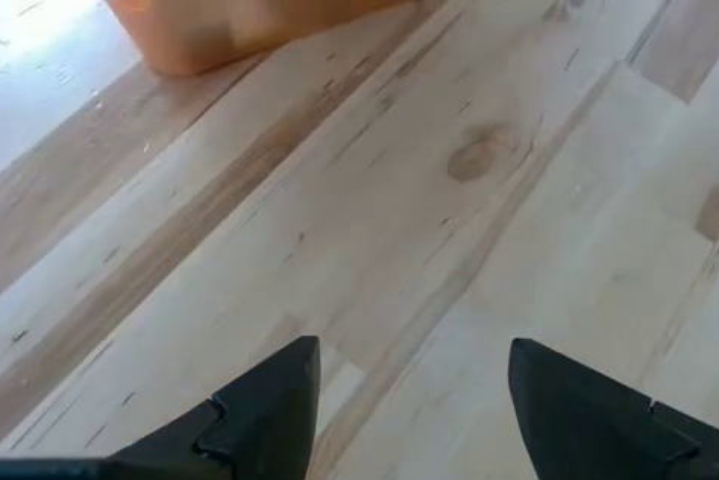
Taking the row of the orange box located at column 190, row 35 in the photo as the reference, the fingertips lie below it.
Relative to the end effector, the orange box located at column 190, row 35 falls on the left.
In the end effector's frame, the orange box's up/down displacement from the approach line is 8 centimeters up.
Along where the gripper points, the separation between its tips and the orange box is 14 centimeters.
